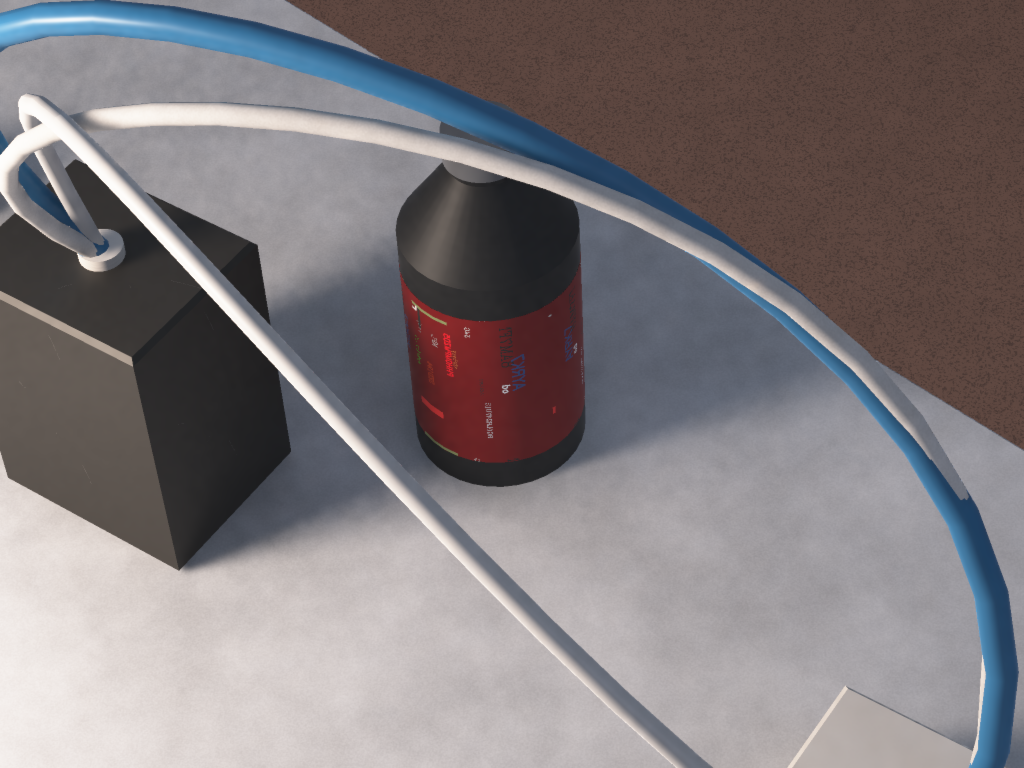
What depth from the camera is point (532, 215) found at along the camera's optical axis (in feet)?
3.053

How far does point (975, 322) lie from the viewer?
6.241 ft

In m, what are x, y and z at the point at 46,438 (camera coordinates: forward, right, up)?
(0.981, -0.179, -0.021)

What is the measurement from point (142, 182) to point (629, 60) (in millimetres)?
1027

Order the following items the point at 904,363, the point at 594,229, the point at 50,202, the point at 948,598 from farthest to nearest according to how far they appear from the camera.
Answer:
the point at 904,363 > the point at 594,229 > the point at 948,598 > the point at 50,202

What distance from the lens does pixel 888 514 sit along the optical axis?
3.268ft

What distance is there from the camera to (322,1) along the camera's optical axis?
2186 millimetres

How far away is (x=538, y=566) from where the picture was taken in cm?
98.6

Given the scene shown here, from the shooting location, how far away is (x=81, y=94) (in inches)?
46.58

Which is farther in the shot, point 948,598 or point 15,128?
point 15,128

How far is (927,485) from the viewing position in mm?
774

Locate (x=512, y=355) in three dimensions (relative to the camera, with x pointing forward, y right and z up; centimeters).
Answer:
(95.8, 0.0, 1.1)

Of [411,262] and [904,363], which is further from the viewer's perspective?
[904,363]

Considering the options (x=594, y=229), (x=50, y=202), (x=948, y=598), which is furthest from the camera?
(x=594, y=229)

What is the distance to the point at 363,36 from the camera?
215.3cm

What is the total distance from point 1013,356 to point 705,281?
843mm

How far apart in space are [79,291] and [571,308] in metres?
0.184

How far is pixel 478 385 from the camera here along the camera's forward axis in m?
0.969

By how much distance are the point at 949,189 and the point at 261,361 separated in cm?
112.1

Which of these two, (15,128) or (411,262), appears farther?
(15,128)

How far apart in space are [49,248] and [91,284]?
0.086 ft

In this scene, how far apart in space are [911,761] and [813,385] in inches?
8.50

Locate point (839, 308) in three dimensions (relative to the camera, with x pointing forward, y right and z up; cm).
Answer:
(191.8, 24.7, 5.7)
